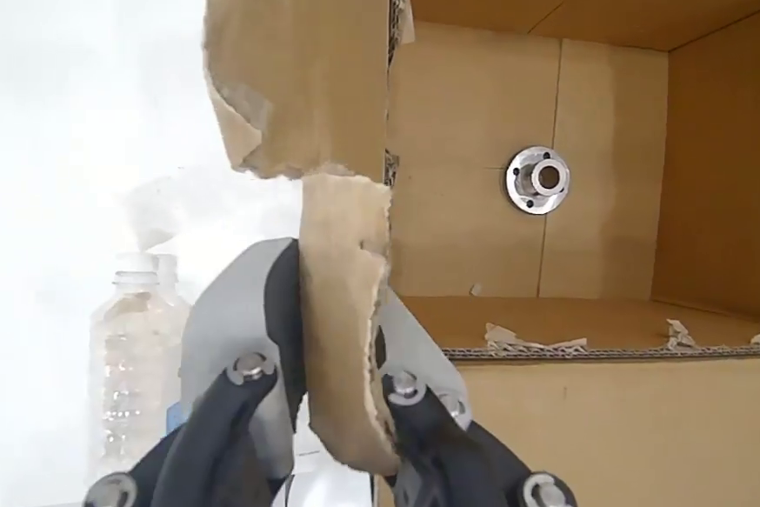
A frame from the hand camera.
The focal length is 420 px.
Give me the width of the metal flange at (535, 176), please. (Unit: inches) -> 2.1
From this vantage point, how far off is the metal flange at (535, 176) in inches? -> 13.2
